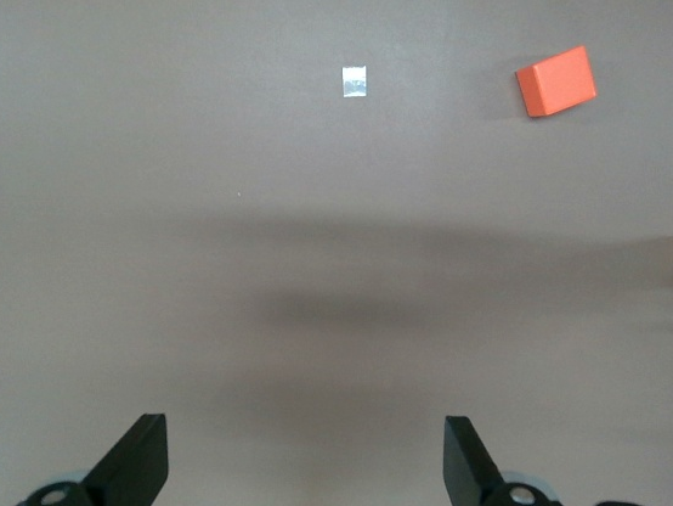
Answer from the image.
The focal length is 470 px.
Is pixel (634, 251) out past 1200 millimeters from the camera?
no
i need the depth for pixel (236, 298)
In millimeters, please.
561 millimeters
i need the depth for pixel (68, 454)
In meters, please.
0.629 meters
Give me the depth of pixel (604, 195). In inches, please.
20.2 inches
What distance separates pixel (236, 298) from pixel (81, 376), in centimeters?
23.2 centimeters
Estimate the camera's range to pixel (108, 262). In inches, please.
21.8 inches
